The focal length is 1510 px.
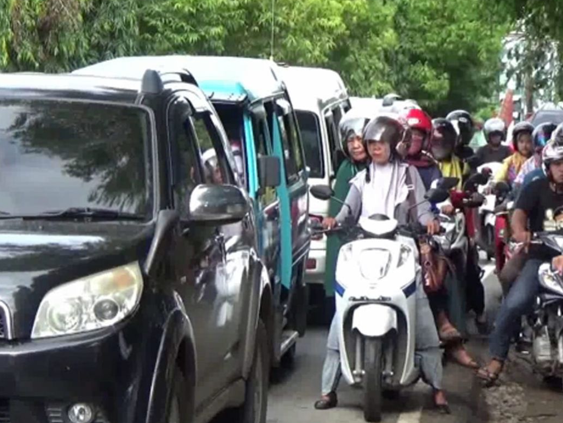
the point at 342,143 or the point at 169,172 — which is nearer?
the point at 169,172

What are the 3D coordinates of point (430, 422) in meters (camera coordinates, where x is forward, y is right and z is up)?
(9.65, 0.95, -1.35)

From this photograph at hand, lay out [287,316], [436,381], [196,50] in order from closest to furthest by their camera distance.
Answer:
[436,381] → [287,316] → [196,50]

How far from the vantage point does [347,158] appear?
38.7ft

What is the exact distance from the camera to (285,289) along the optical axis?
1101 cm

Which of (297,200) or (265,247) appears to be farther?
(297,200)

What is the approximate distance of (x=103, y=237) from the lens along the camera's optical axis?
5943 millimetres

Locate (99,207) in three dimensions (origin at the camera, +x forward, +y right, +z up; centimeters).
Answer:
(635, -76, 1)

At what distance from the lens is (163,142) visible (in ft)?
21.9

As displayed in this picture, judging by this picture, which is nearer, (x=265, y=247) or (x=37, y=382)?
(x=37, y=382)

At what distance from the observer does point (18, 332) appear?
5.54 metres

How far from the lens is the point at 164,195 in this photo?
6.47 meters

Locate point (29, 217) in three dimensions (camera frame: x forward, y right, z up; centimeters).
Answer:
(625, -104, -2)

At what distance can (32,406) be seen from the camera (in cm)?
556

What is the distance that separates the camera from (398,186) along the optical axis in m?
10.1

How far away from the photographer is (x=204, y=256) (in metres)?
6.89

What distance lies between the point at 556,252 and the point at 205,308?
4.33 meters

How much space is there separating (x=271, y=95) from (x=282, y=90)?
776 millimetres

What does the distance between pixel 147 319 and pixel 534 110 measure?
724 inches

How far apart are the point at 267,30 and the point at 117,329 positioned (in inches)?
940

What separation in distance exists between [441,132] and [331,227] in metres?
4.30

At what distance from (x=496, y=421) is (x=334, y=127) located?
5391 mm

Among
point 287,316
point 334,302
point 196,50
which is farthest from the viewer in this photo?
point 196,50
